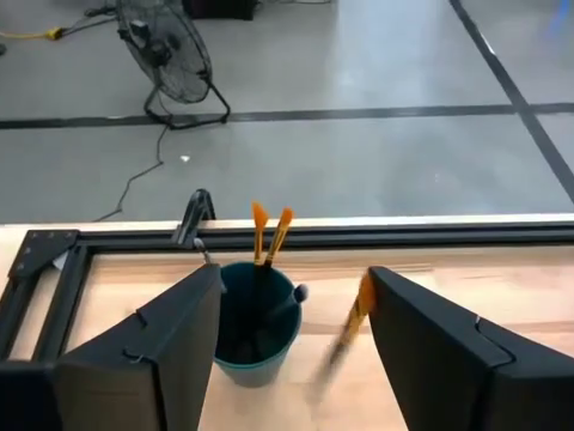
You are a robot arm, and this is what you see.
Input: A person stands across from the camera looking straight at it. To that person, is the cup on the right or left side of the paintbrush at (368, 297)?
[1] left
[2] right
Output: 2
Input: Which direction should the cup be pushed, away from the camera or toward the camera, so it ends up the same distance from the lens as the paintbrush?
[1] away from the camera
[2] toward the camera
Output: 2
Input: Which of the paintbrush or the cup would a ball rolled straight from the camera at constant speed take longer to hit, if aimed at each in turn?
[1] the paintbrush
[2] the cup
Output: 2
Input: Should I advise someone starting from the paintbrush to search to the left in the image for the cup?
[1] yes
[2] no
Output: 1
